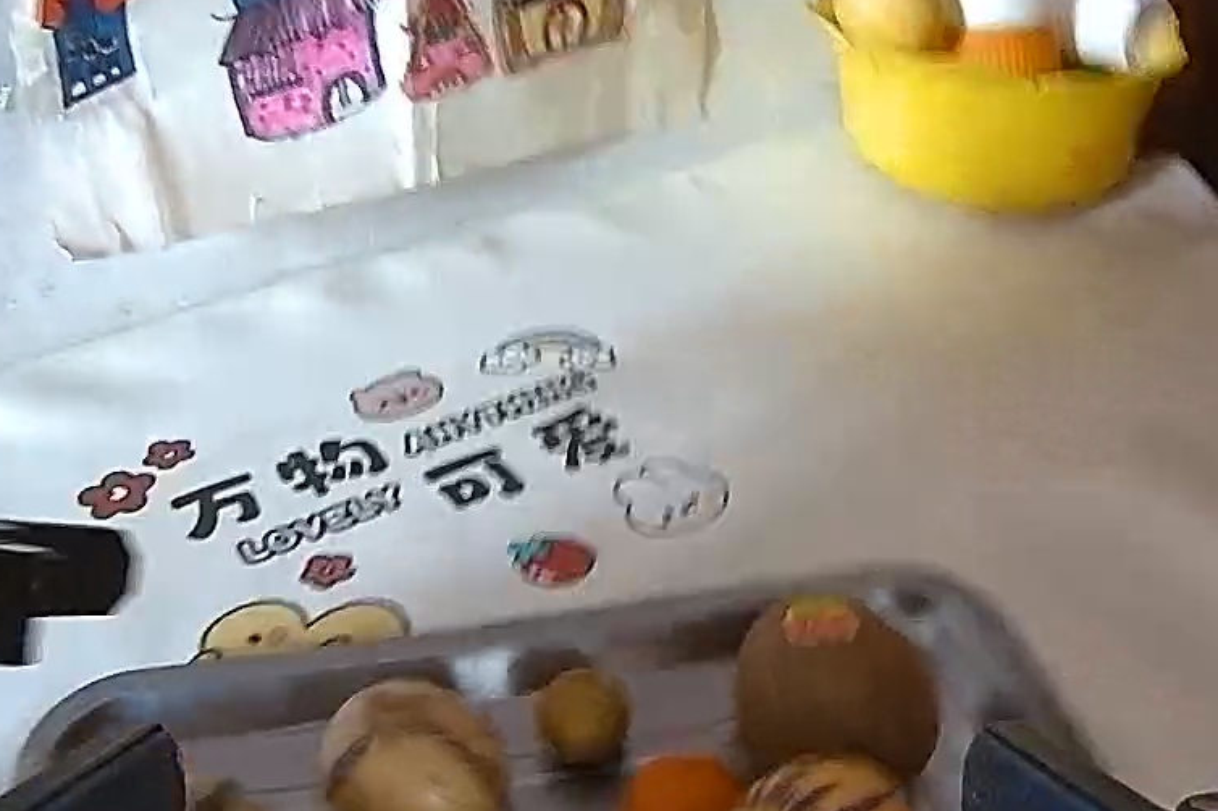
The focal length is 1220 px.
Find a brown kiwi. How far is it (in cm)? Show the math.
Pixel: (835, 687)
Edges: (734, 682), (941, 694)
Apparent size = √((941 - 734)² + (694 - 682)²) = 207 px
True size ≈ 5.7 cm
Distance from the camera = focal length × true size / apparent size = 1220 × 5.7 / 207 = 33.6 cm
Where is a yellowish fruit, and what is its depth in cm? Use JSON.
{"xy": [900, 5], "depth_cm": 56.3}
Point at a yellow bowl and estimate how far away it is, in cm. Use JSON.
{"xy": [997, 121], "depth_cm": 57.5}
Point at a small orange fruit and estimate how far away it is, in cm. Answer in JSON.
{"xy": [677, 808], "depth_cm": 30.4}
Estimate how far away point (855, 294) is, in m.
0.57
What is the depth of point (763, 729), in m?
0.32
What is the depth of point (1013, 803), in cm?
11.5
